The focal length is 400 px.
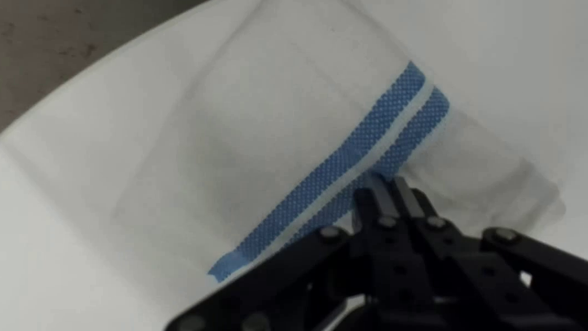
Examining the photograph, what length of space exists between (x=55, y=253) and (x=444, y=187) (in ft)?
0.678

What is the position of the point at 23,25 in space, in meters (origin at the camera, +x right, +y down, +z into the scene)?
(-0.598, -0.310, 0.921)

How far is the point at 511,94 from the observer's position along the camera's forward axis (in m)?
0.195

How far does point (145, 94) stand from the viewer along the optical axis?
19.9 cm

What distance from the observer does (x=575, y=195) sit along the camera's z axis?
0.213 m

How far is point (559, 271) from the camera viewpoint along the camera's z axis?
0.105m

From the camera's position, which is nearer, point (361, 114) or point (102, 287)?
point (361, 114)

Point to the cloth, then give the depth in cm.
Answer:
(289, 108), 16.4 cm

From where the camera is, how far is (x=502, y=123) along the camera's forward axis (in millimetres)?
200

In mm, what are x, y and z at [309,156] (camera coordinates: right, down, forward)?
(6, -4, 166)

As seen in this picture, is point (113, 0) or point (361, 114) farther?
point (113, 0)

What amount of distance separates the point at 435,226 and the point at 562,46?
0.419 feet

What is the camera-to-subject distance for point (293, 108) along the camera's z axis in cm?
16.4

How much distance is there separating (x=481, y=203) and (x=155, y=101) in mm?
159

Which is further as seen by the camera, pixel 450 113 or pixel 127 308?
pixel 127 308

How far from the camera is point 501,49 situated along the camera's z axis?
18.8 centimetres

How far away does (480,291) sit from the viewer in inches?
3.62

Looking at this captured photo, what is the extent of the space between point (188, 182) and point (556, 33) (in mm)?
184
